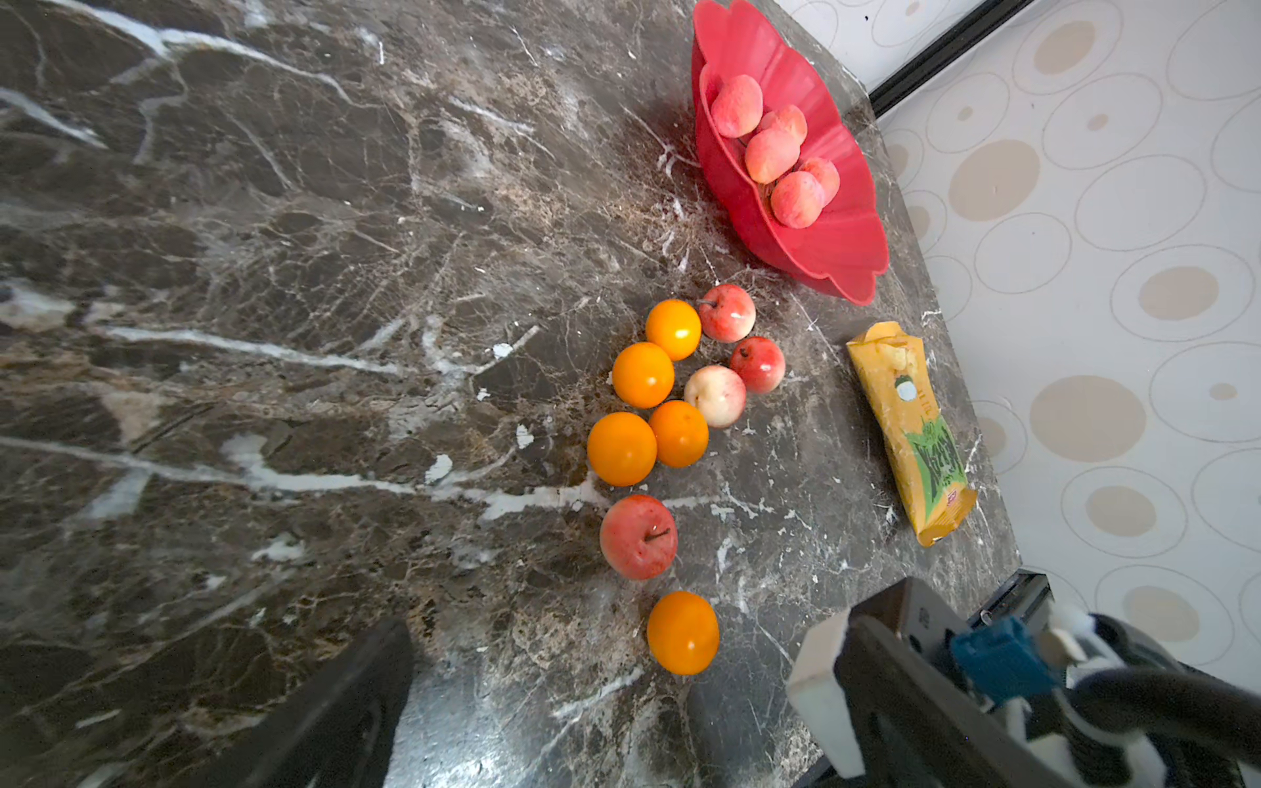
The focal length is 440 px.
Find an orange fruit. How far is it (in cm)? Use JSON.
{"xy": [680, 619], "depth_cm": 19.8}
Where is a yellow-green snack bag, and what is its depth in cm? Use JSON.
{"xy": [886, 354], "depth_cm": 42.8}
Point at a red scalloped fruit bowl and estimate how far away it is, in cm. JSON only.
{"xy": [834, 255], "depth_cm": 41.4}
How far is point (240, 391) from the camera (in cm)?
14.7
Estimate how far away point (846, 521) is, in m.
0.346
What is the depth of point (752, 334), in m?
0.337
